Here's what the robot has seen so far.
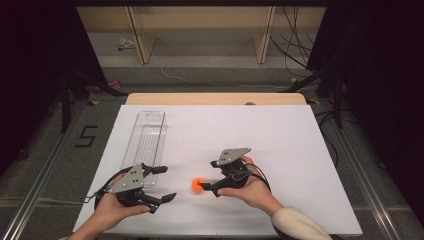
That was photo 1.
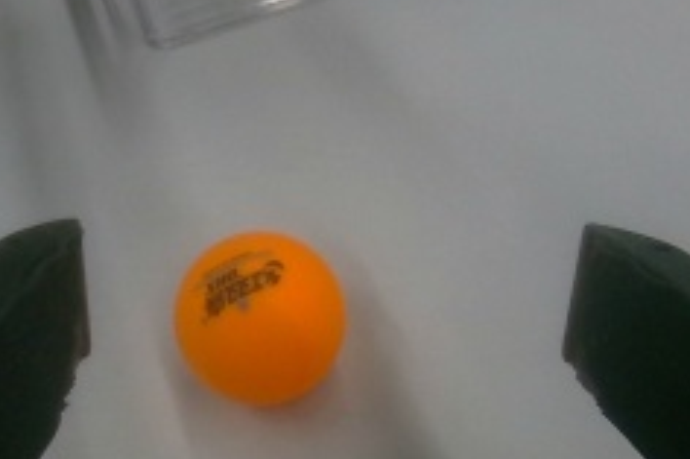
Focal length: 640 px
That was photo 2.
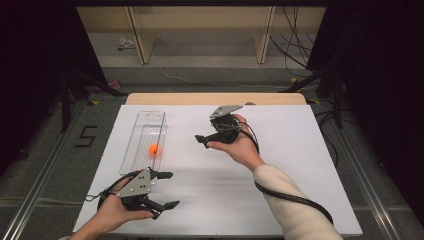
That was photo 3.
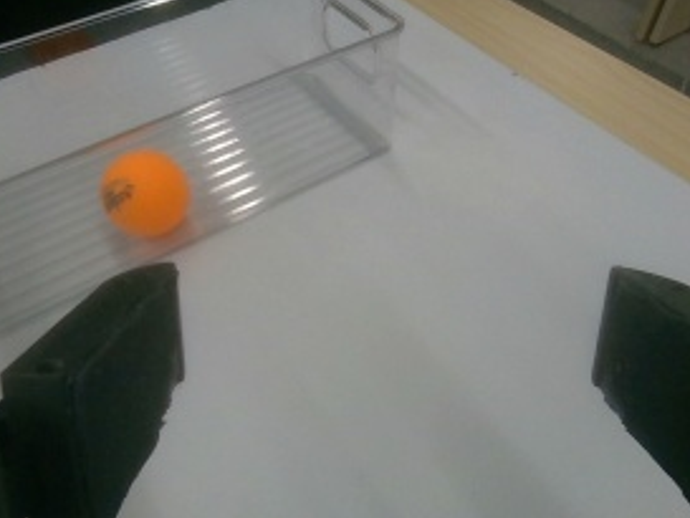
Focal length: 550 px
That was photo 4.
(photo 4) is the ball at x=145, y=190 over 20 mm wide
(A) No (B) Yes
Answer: (B) Yes
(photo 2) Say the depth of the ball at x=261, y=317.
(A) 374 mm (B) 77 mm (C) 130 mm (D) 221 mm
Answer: (C) 130 mm
